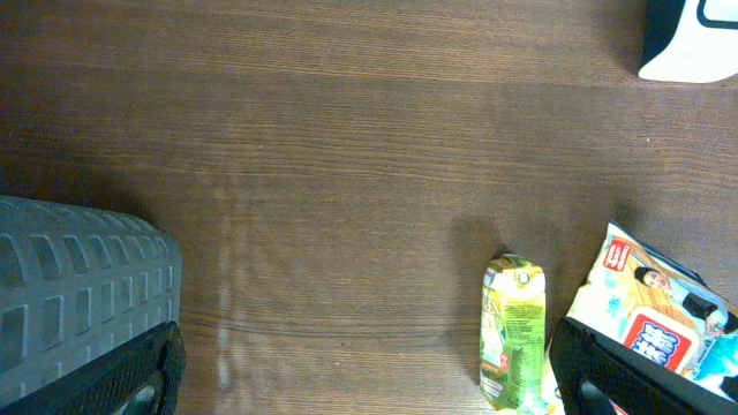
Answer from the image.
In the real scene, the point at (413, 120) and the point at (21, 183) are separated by 16 in, point to point.
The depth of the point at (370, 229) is 15 in.
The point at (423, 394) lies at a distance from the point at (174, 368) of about 13 in.
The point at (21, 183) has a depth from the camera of 15 in.
